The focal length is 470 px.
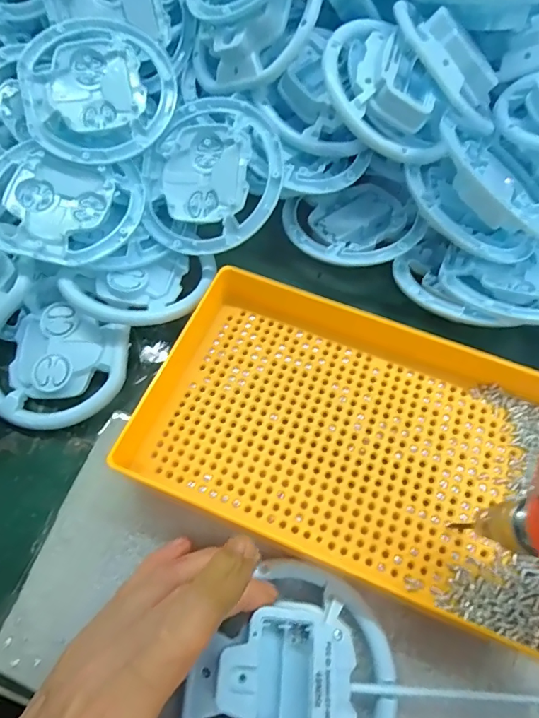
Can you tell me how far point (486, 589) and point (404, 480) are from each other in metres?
0.065

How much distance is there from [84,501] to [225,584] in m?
0.131

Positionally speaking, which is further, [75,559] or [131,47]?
[131,47]

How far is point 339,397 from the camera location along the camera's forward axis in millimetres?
295

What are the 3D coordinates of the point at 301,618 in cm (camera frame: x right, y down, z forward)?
(1.5, 12.4, 22.5)

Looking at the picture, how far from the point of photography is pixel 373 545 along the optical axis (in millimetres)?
253

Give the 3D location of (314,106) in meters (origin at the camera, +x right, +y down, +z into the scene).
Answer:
(0.031, -0.174, 0.321)

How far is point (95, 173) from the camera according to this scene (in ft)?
1.040

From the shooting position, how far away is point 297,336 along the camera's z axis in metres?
0.317

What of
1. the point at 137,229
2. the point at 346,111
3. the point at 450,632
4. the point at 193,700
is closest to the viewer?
the point at 193,700

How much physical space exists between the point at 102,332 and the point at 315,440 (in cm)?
15.6

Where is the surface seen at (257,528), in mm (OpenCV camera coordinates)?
(-7, 93, 256)

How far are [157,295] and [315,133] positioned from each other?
0.516 feet

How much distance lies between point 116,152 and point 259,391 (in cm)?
19.0

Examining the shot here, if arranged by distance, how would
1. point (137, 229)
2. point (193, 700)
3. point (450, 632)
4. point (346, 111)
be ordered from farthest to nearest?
point (137, 229) → point (346, 111) → point (450, 632) → point (193, 700)

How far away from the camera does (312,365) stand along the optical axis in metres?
0.306

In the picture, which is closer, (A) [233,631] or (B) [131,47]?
(A) [233,631]

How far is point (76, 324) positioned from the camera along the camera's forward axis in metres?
0.310

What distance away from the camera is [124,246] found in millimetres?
313

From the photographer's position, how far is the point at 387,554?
0.251m

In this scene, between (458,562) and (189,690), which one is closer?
(189,690)

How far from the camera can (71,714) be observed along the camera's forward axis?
17.9 centimetres
